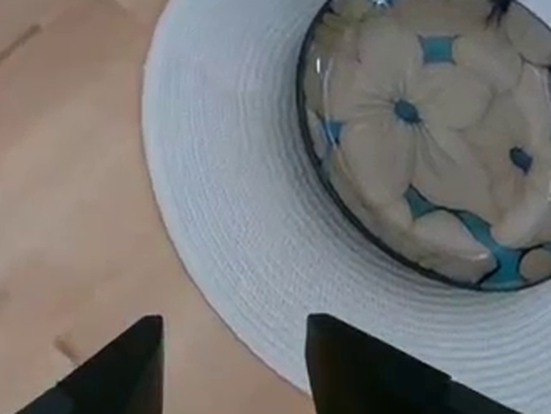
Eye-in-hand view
At what distance from the camera does pixel x=187, y=147 appear? A rough figure will do. Say it as you would aloud.
Answer:
Three hundred eleven millimetres.
If I'm looking through this camera, how far away is the mat at x=217, y=222? A rough figure will do. Say it as you would aloud.
Answer:
Three hundred three millimetres.
Which is at less depth: pixel x=123, y=369 or pixel x=188, y=266?
Answer:
Pixel x=123, y=369.
How far does the camera sit from pixel x=325, y=389? A rough figure will do. Say it as you would aloud.
Answer:
Ninety-five millimetres.
I want the one farther from the camera, pixel x=422, y=386 or pixel x=88, y=342.
Answer:
Pixel x=88, y=342.
